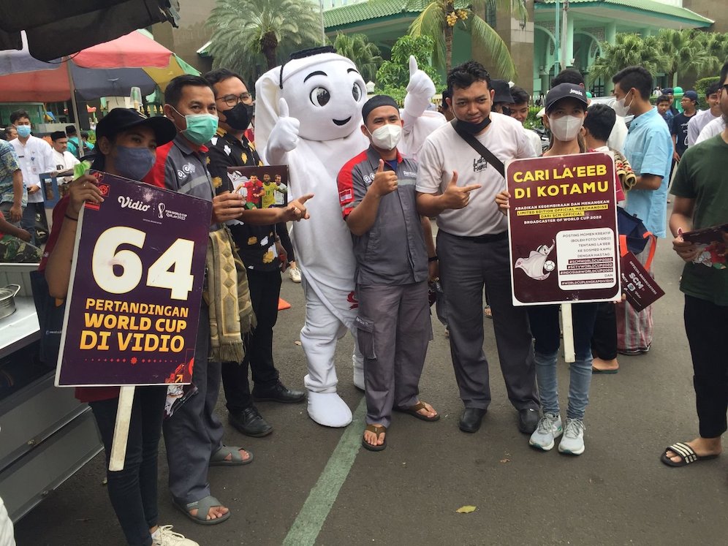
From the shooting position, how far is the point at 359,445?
10.7 feet

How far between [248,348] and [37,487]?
1466 millimetres

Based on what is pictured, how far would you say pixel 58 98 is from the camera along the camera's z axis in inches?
310

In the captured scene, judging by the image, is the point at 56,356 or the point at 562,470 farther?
the point at 562,470

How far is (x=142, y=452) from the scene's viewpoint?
7.70 ft

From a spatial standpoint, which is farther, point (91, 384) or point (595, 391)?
point (595, 391)

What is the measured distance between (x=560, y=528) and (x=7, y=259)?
3.11 m

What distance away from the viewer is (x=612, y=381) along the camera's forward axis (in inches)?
154

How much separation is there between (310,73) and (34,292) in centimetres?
198

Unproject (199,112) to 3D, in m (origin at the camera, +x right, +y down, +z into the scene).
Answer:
(-0.77, -0.75, 2.67)

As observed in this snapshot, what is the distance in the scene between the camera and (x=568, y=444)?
3.05 metres

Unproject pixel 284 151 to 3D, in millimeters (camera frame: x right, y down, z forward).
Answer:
(-449, -687, 3230)

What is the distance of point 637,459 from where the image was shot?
3.00 meters

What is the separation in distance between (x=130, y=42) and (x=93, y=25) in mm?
3864

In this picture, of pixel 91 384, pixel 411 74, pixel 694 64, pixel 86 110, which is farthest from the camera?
pixel 694 64

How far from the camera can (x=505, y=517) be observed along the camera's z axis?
261 cm

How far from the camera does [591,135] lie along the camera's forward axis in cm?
369

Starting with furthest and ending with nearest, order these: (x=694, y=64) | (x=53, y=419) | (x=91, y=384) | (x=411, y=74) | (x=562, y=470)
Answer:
(x=694, y=64), (x=411, y=74), (x=562, y=470), (x=53, y=419), (x=91, y=384)

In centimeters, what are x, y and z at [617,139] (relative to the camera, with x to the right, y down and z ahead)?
(196, -104, 442)

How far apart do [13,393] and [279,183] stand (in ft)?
4.92

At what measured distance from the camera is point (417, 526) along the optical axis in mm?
2570

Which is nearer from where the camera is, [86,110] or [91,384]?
[91,384]

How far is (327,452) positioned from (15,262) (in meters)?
1.99
